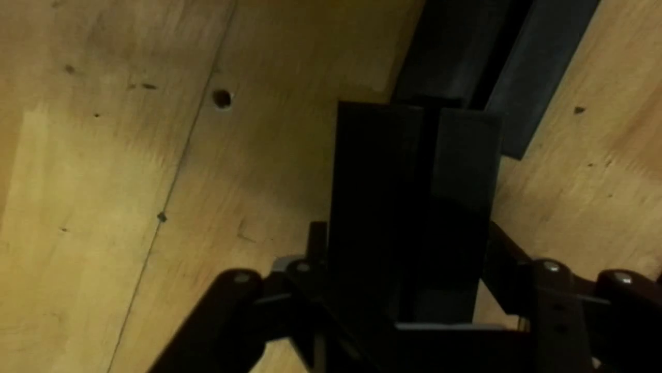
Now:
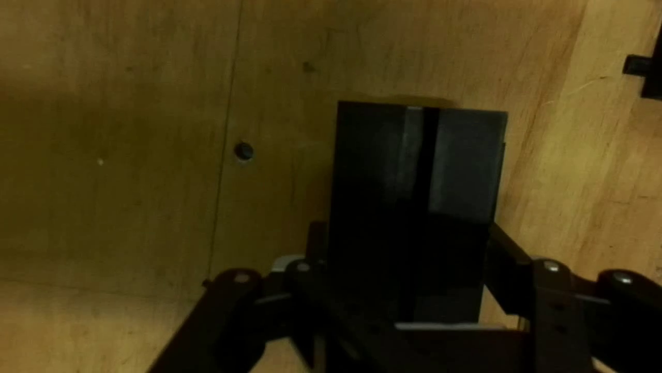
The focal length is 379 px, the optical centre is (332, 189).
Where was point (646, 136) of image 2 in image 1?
out of view
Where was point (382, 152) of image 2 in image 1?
moved
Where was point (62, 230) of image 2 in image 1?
out of view
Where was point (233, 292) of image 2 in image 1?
on the gripper
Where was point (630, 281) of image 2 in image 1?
on the gripper
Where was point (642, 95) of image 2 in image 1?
out of view
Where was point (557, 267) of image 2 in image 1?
on the gripper
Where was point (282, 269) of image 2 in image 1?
on the gripper
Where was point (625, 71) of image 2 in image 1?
out of view
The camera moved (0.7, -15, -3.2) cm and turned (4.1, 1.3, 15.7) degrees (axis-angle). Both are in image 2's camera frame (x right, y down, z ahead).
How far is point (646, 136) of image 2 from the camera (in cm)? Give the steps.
In image 1: out of view, so can't triangulate
Estimated depth ≈ 18.9 cm
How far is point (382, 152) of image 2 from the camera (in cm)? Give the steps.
In image 1: it moved, so can't triangulate
Estimated depth ≈ 14.7 cm
